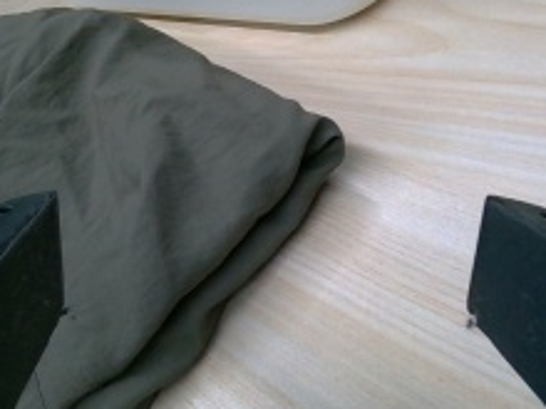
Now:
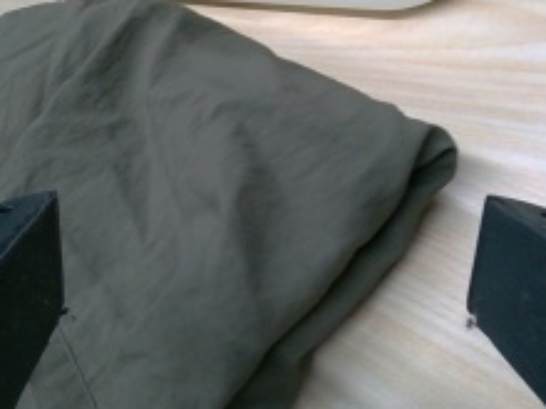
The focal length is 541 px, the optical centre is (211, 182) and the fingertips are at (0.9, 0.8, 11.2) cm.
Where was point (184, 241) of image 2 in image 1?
[116, 218]
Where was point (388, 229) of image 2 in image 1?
[284, 204]
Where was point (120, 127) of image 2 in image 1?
[69, 123]
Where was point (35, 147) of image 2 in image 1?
out of view
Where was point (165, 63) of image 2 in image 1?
[111, 66]
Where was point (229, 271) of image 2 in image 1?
[144, 234]
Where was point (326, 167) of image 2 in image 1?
[233, 151]
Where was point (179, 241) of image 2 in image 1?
[112, 218]
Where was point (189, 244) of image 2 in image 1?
[119, 219]
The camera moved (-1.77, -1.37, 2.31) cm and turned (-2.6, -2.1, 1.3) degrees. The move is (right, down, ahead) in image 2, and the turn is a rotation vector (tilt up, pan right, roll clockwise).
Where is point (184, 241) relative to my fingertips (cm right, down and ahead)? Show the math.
Match in image 1: (116, 218)
Lens distortion: small
Without the rotation = (116, 218) rotated by (2.6, 2.1, -1.3) degrees = (137, 195)
Shift in x = 137 - 184 = -47 px
Pixels from centre = 137 - 211 = -74 px
Depth = (focal length · move right - pixels from centre · move ahead) / shift = (541 · (-1.77) - (-74) · 2.31) / (-47) = (-957.57 - (-170.94)) / (-47) = -786.63 / (-47) = 16.7 cm
Right of the camera = (x - centre x) · depth / focal length = (184 - 211) · 16.7 / 541 = -0.8 cm
Down from the camera = (y - centre y) · depth / focal length = (241 - 182) · 16.7 / 541 = 1.8 cm
From the fingertips = (right, down, depth) - fingertips = (-0.8, 1.8, 16.7) - (0.9, 0.8, 11.2) = (-1.7, 1.0, 5.5) cm
Between the fingers? no
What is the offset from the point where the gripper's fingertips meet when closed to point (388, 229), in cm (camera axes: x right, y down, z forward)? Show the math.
Match in image 1: (284, 204)
Lens distortion: small
Without the rotation = (284, 204) rotated by (2.6, 2.1, -1.3) degrees = (304, 178)
Shift in x = 304 - 388 = -84 px
Pixels from centre = 304 - 211 = 93 px
Depth = (focal length · move right - pixels from centre · move ahead) / shift = (541 · (-1.77) - 93 · 2.31) / (-84) = (-957.57 - 214.83) / (-84) = -1172.4 / (-84) = 14.0 cm
Right of the camera = (x - centre x) · depth / focal length = (388 - 211) · 14.0 / 541 = 4.6 cm
Down from the camera = (y - centre y) · depth / focal length = (229 - 182) · 14.0 / 541 = 1.2 cm
From the fingertips = (right, down, depth) - fingertips = (4.6, 1.2, 14.0) - (0.9, 0.8, 11.2) = (3.7, 0.4, 2.8) cm
Between the fingers? no
